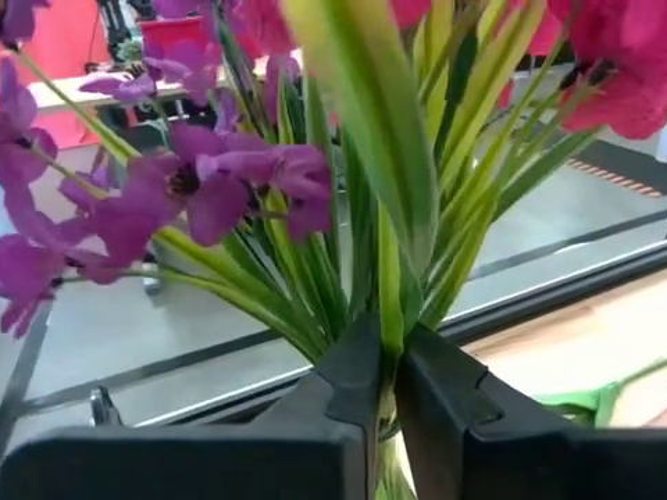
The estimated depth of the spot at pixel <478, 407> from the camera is 2.4in.
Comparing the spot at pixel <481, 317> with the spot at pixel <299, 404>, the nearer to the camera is the spot at pixel <299, 404>.
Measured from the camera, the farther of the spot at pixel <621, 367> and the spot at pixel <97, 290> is the spot at pixel <97, 290>.
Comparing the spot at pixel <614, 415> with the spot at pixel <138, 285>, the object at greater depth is the spot at pixel <138, 285>.
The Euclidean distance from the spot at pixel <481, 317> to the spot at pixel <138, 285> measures 79.5in.
